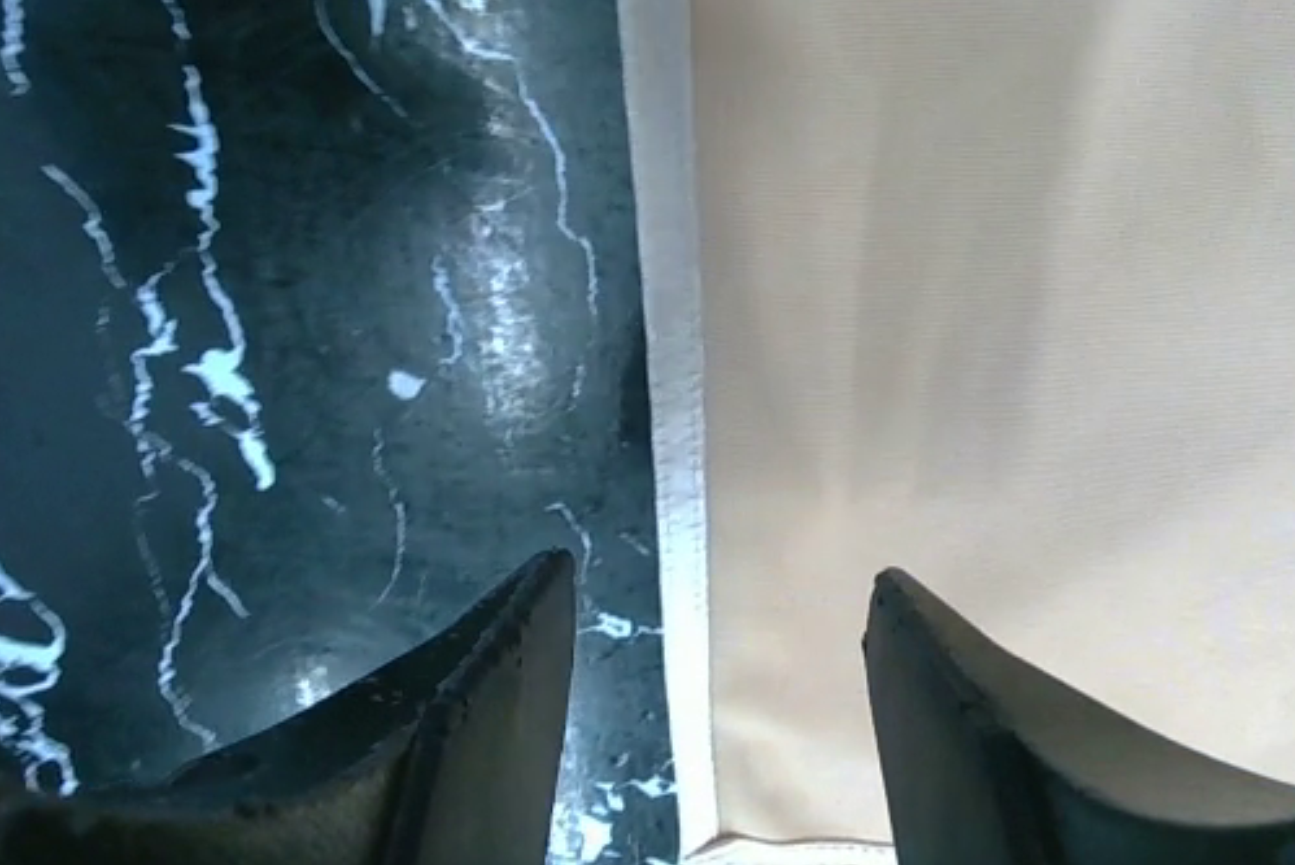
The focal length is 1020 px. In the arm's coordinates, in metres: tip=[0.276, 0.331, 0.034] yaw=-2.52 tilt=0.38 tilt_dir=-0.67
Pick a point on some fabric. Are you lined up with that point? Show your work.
Fabric: pixel (1088, 188)
Where the gripper would land: (727, 505)
Offset right in the image ≈ 0.050 m
Offset up in the image ≈ 0.055 m
Image right, in the arm's axes = (cos(yaw), sin(yaw)) = (cos(-2.52), sin(-2.52)) = (-0.813, -0.582)
Image up, in the arm's axes = (-sin(yaw), cos(yaw)) = (0.582, -0.813)
Move = offset right × image right + offset up × image up = 0.050 × (-0.813, -0.582) + 0.055 × (0.582, -0.813) = (-0.009, -0.074) m
Goal = tip + move = (0.276, 0.331) + (-0.009, -0.074) = (0.267, 0.257) m
Length of the move = √((-0.009)² + (-0.074)²) = 0.075 m
Lined up (within 0.02 m)? 0.075 ≥ 0.02, so no
